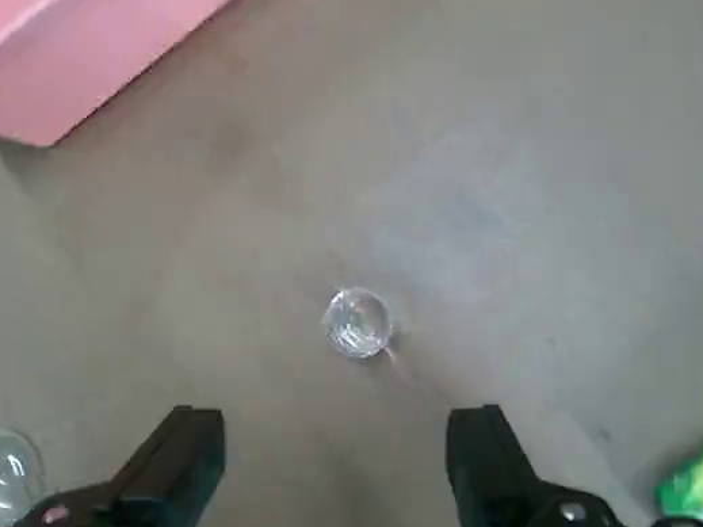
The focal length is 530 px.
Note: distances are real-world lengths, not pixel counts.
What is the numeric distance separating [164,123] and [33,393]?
22.0 centimetres

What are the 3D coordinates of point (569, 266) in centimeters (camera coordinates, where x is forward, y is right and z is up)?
(32.2, 13.7, -0.2)

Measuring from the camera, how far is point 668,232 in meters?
0.312

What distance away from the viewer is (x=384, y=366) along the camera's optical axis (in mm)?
340

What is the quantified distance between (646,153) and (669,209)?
0.038 metres

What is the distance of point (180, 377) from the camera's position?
0.368m

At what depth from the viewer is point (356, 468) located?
33.6 centimetres

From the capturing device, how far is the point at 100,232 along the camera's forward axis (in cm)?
39.5

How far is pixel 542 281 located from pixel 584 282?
2.5 cm

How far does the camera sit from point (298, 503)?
0.341 m

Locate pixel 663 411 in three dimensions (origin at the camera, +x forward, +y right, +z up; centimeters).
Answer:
(30.2, 18.4, -8.7)

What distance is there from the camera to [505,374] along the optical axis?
1.060 ft

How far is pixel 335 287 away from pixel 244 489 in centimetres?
14.6

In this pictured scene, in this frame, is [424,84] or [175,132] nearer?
[424,84]

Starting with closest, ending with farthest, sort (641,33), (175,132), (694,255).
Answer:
(694,255) < (641,33) < (175,132)

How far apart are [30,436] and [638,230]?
440 millimetres

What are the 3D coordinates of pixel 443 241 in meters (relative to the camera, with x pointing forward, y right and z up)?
(0.341, 0.060, 0.014)

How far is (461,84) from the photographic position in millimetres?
351

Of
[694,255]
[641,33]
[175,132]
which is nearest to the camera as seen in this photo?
[694,255]

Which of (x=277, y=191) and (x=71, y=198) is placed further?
(x=71, y=198)

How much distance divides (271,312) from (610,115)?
257mm

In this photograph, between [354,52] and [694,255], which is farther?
[354,52]

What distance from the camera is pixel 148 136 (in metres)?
0.396
